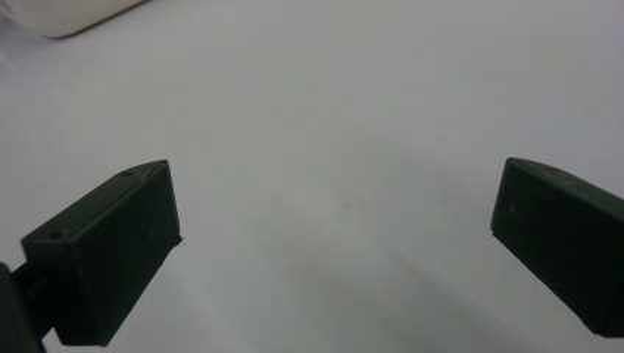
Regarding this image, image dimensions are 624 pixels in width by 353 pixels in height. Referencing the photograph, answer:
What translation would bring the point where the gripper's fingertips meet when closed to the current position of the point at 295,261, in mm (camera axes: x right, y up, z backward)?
(-16, -30, -25)

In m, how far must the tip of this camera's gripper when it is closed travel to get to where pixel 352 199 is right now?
0.043

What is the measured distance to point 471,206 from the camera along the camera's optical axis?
142 millimetres

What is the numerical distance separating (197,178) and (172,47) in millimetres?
171

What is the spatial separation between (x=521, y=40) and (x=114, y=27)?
1.239ft

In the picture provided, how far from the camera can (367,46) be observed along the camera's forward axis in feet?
0.797

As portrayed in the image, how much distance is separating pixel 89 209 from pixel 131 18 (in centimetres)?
36.4

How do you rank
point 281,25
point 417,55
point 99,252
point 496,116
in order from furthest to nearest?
point 281,25
point 417,55
point 496,116
point 99,252

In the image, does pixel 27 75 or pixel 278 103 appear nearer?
pixel 278 103

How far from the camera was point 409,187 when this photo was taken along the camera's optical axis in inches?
6.05

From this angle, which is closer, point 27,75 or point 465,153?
point 465,153

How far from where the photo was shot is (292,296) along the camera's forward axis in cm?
12.8

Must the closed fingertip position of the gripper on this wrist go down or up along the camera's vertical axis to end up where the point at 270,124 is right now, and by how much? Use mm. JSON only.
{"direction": "up", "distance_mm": 39}

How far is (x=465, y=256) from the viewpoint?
0.128 meters

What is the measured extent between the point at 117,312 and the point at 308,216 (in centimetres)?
9.5

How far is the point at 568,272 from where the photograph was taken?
0.227 ft

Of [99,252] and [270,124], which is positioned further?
[270,124]

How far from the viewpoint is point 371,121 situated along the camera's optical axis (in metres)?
0.187

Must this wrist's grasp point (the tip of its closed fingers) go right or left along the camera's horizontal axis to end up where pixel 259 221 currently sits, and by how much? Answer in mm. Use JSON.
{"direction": "left", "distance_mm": 33}

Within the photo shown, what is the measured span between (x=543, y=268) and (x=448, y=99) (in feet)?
0.448

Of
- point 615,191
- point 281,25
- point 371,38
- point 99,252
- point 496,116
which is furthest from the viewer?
point 281,25

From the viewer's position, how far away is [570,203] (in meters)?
0.068

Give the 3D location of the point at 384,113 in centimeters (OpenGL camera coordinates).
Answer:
(4.4, 3.7, -19.0)

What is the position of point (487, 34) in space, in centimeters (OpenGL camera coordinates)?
(12.8, 10.3, -23.1)

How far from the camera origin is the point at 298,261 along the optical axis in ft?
0.450

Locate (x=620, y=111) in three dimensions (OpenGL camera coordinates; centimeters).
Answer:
(16.1, 3.4, -16.6)
